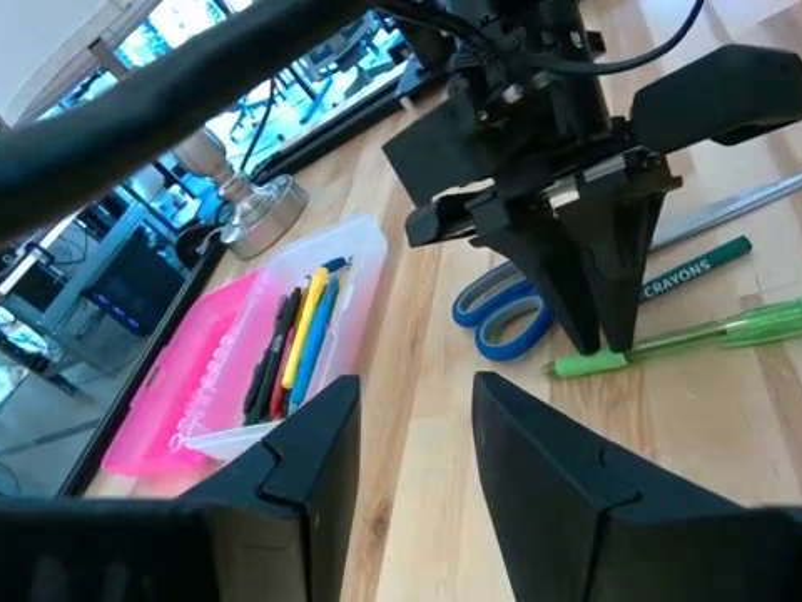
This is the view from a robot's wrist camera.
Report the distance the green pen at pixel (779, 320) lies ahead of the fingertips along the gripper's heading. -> 11.3 cm forward.
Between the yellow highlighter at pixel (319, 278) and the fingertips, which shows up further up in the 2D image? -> The yellow highlighter at pixel (319, 278) is further up in the 2D image.
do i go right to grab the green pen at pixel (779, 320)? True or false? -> true
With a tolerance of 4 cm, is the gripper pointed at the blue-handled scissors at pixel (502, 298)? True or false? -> false
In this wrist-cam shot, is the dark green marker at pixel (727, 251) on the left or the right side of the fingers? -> right
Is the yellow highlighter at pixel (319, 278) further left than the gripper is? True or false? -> true
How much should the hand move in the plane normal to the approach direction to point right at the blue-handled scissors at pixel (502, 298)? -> The gripper should go 7.0 cm right and 5.2 cm down.
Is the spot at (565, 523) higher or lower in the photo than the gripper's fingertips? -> The spot at (565, 523) is lower in the photo.
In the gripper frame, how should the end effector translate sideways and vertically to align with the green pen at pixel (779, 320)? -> The alignment correction needed for the green pen at pixel (779, 320) in the gripper's frame is 16.1 cm right and 2.6 cm down.
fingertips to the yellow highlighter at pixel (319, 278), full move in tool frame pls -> In the gripper's own frame, the offset from the fingertips to the yellow highlighter at pixel (319, 278) is 5.6 cm left, 8.6 cm down and 36.9 cm forward.
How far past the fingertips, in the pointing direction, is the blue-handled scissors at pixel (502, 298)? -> Estimated 21.7 cm.
